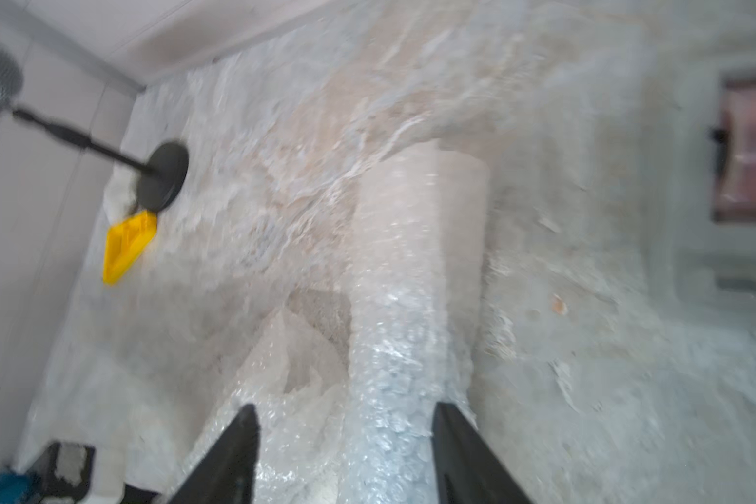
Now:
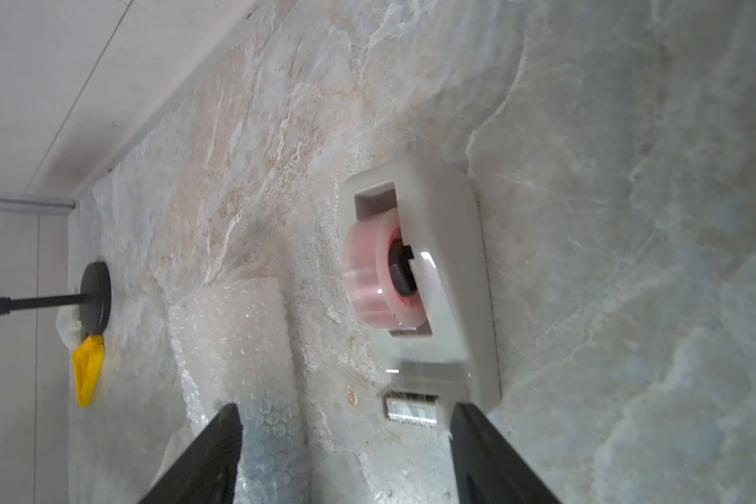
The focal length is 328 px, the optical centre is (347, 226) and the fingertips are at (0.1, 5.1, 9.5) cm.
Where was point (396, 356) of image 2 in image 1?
[693, 250]
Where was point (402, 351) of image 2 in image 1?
[711, 243]
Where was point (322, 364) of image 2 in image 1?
[518, 270]
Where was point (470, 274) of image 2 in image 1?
out of view
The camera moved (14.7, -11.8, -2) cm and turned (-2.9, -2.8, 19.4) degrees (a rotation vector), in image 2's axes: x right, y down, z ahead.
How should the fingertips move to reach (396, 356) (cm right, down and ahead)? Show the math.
In image 1: (693, 250)
Lens distortion: small
Without the rotation = (693, 250) rotated by (2.9, 2.8, -19.4) degrees = (716, 108)
Parallax in x = 716 - 396 = 320 px
Pixels from centre = 716 - 347 = 369 px
Depth = (focal length × move right - pixels from centre × move ahead) / parallax = (328 × 14.7 - 369 × (-2)) / 320 = (4821.6 - (-738)) / 320 = 5559.6 / 320 = 17.4 cm
Right of the camera ≈ 2.6 cm
Down from the camera ≈ 6.4 cm
From the fingertips = (right, down, depth) - fingertips = (2.6, 6.4, 17.4) - (0.1, 5.1, 9.5) = (2.5, 1.3, 7.9) cm
Between the fingers? no
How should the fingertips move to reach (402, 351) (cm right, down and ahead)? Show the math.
In image 1: (711, 243)
Lens distortion: small
Without the rotation = (711, 243) rotated by (2.9, 2.8, -19.4) degrees = (733, 94)
Parallax in x = 733 - 402 = 331 px
Pixels from centre = 733 - 347 = 386 px
Depth = (focal length × move right - pixels from centre × move ahead) / parallax = (328 × 14.7 - 386 × (-2)) / 331 = (4821.6 - (-772)) / 331 = 5593.6 / 331 = 16.9 cm
Right of the camera ≈ 2.8 cm
Down from the camera ≈ 6.0 cm
From the fingertips = (right, down, depth) - fingertips = (2.8, 6.0, 16.9) - (0.1, 5.1, 9.5) = (2.7, 0.9, 7.4) cm
Between the fingers? no
